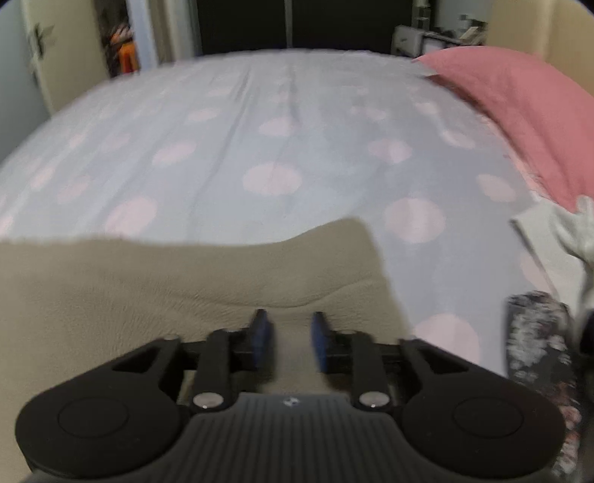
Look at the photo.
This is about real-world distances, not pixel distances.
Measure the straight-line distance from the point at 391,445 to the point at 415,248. That's roughly 24.6 cm.
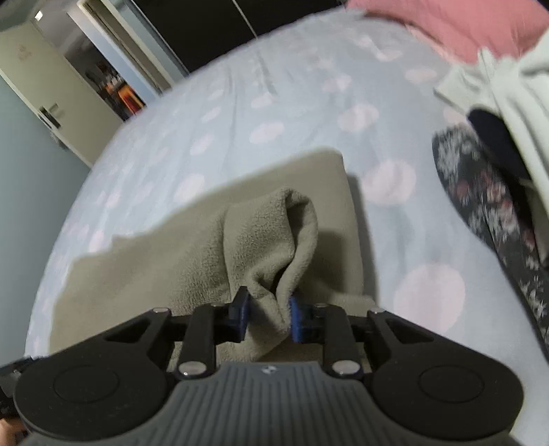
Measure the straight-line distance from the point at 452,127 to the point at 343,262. That's roughly 25.2 cm.
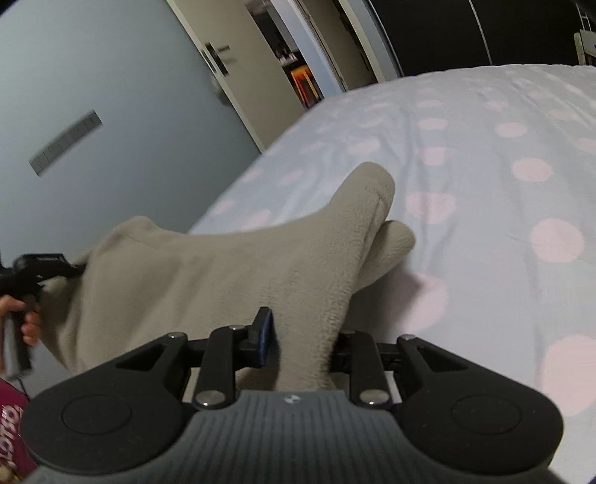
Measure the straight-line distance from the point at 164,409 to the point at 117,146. That's roughly 148.4 cm.
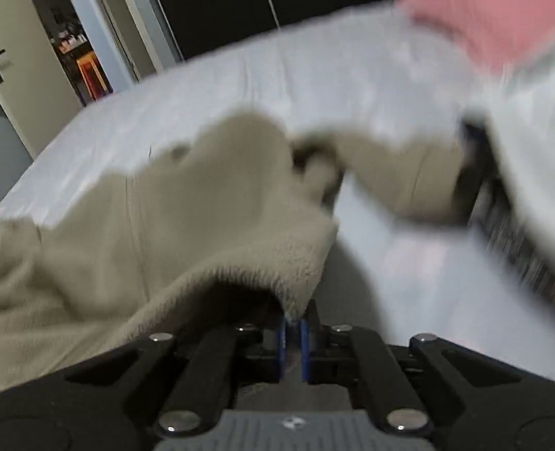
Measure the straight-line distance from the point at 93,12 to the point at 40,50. That's roughly 129.8 cm.
